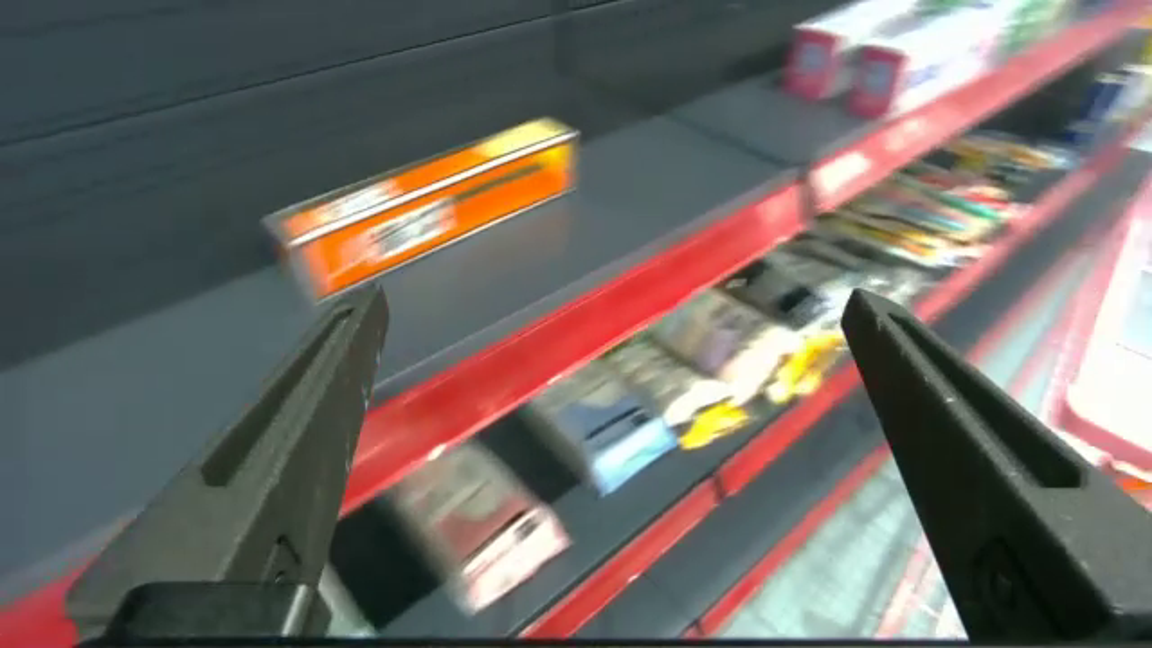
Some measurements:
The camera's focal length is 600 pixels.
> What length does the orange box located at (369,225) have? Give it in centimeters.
roughly 19.6 cm
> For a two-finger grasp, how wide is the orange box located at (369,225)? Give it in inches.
roughly 2.0 in
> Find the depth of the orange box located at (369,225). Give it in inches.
roughly 13.3 in
